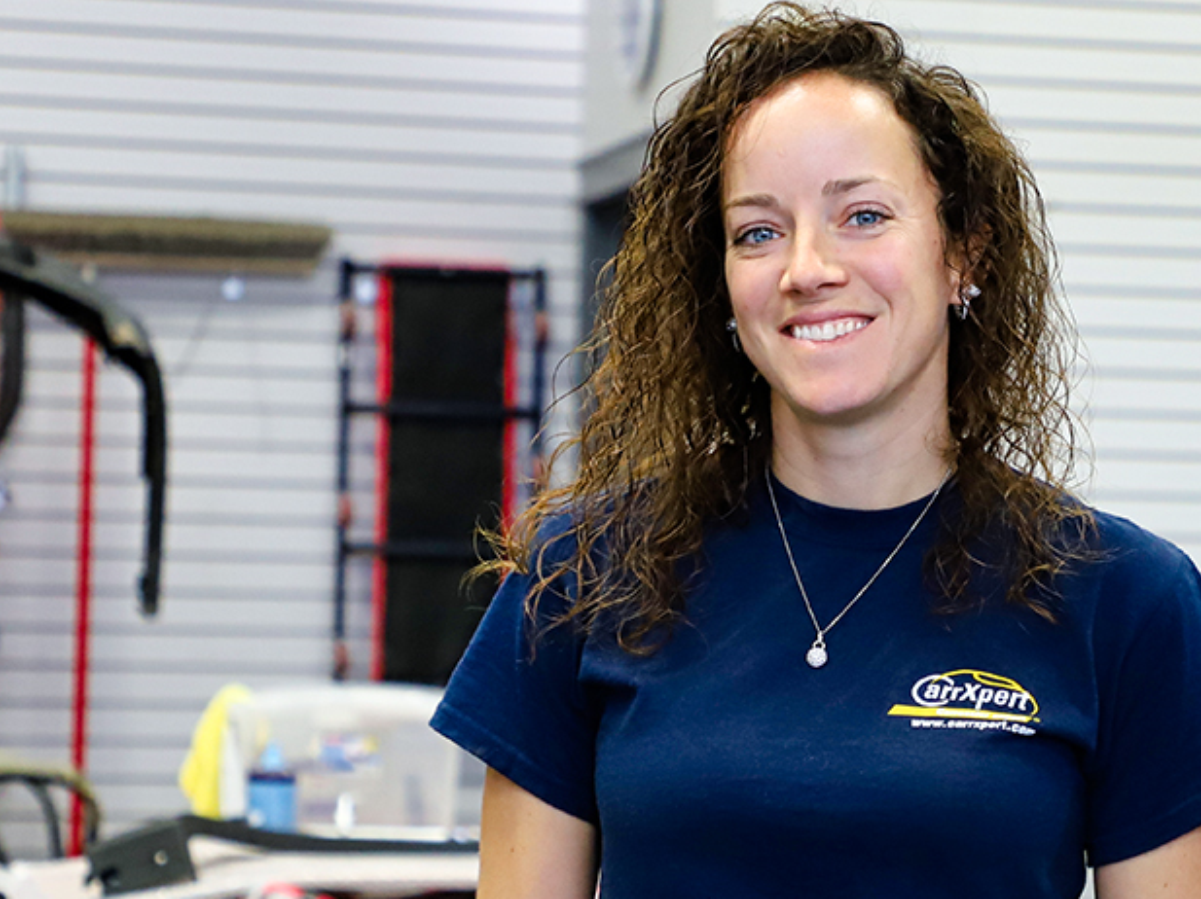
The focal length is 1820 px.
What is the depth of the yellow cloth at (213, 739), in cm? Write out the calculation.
Endpoints: (229, 683), (195, 814)
Actual span ≈ 33.7 cm
Span in the image = √((229 − 195)² + (814 − 683)²) = 135 px
Distance from the camera = focal length × actual span ÷ span in the image = 1820 × 33.7 ÷ 135 = 454.3 cm
